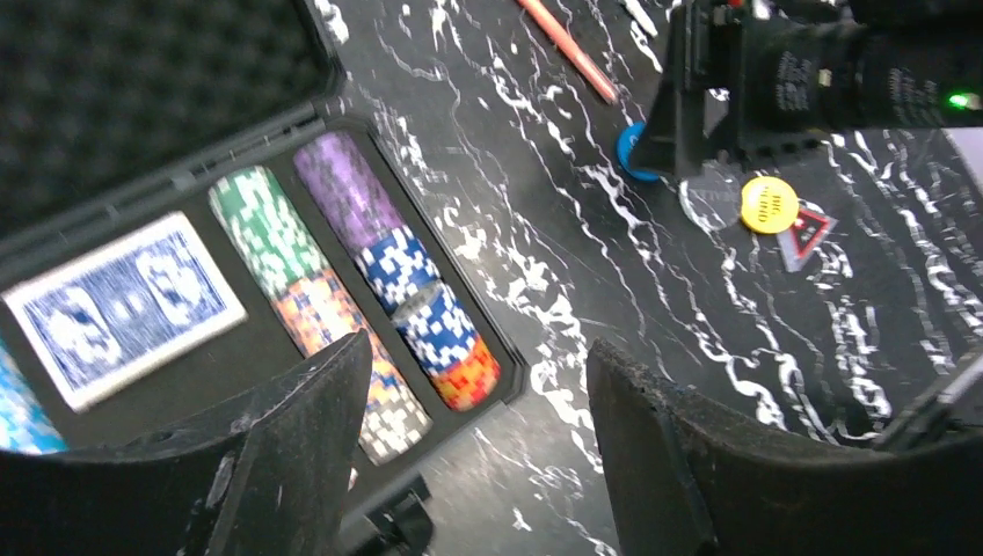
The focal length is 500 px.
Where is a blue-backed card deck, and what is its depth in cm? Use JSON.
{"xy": [123, 307], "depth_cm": 25.5}
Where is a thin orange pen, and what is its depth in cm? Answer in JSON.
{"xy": [568, 46], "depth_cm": 41.5}
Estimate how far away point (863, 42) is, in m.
0.236
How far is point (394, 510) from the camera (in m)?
0.282
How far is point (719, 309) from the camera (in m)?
0.415
